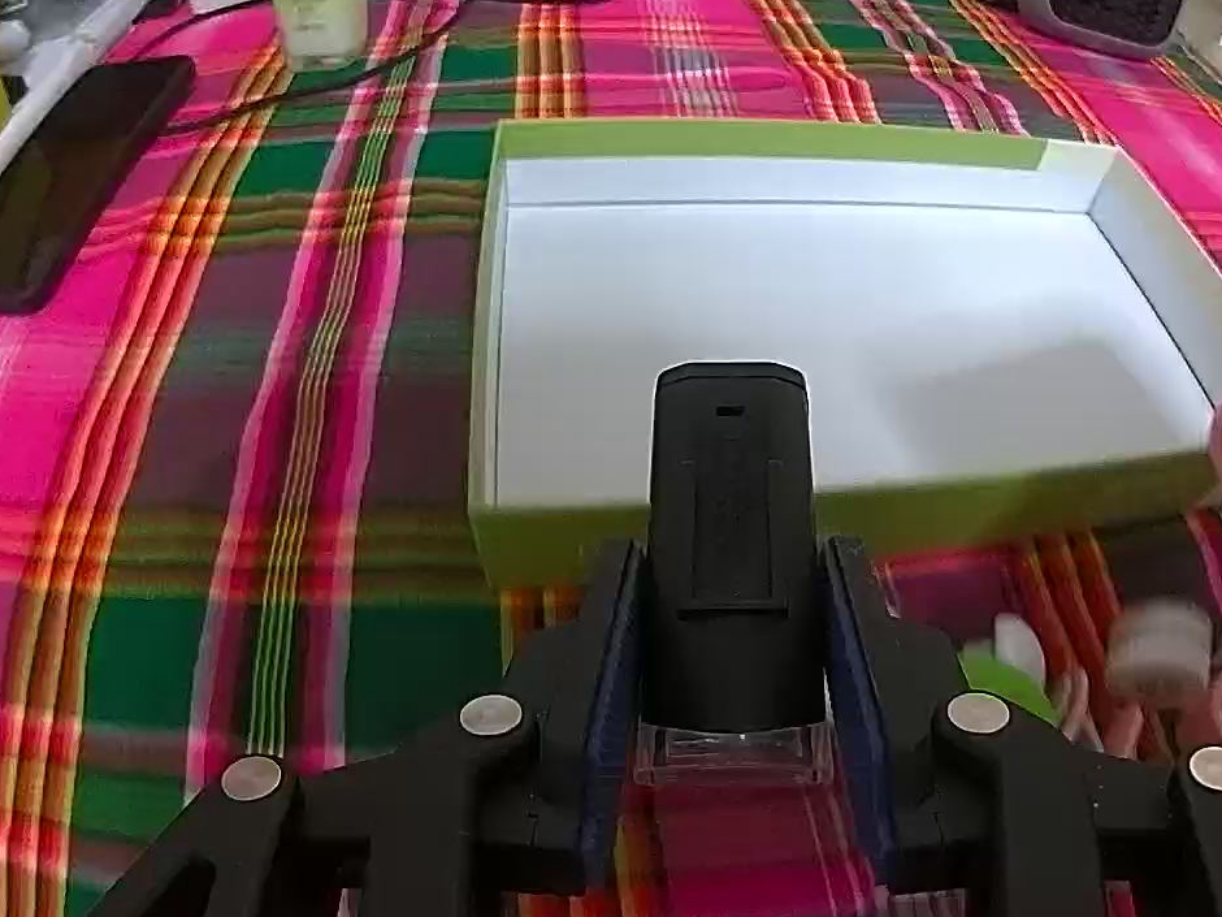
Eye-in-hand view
how wide the black case at [731, 502] is?
[1] 1.2 cm [2] 2.4 cm [3] 4.8 cm [4] 0.6 cm
=> [2]
please estimate depth for the black case at [731, 502]
[1] 3.7 cm [2] 2.1 cm [3] 11.6 cm [4] 6.5 cm
=> [3]
